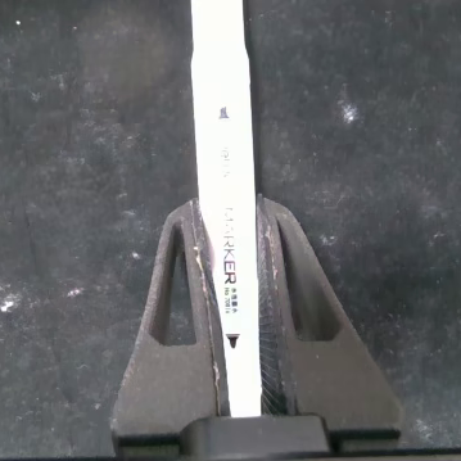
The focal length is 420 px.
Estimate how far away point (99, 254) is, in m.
0.13
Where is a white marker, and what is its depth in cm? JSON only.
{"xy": [221, 153], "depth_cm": 11.5}
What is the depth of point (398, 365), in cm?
13.0
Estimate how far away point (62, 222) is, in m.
0.12
